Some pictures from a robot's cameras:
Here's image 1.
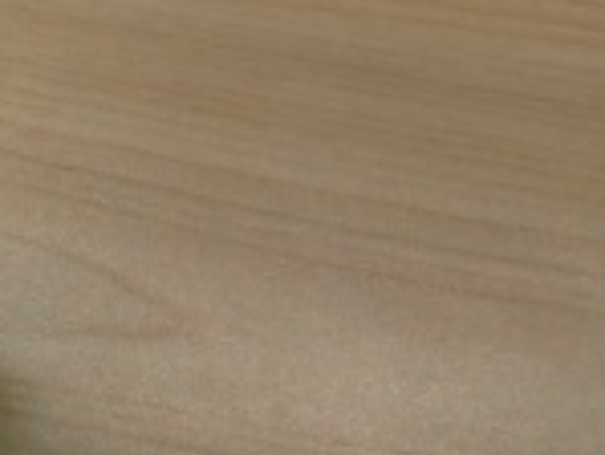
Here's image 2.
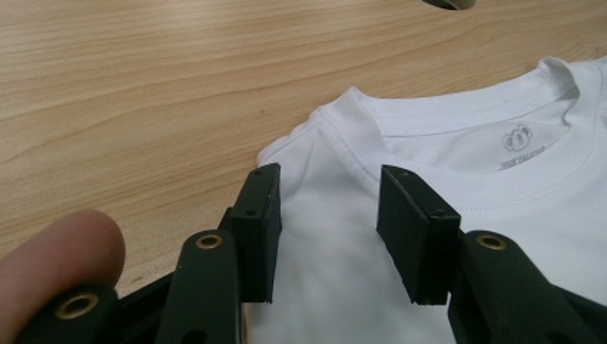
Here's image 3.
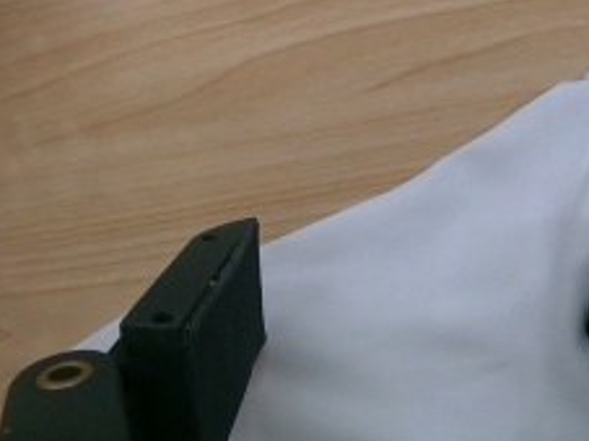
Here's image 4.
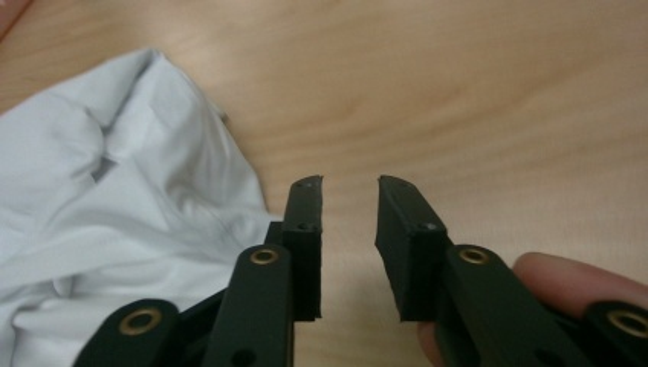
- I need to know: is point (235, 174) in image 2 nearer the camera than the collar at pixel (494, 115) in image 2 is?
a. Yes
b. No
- a.
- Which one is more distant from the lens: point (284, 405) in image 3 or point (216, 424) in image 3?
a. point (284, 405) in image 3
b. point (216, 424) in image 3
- a.
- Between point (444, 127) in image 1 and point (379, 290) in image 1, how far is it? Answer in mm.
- 26mm
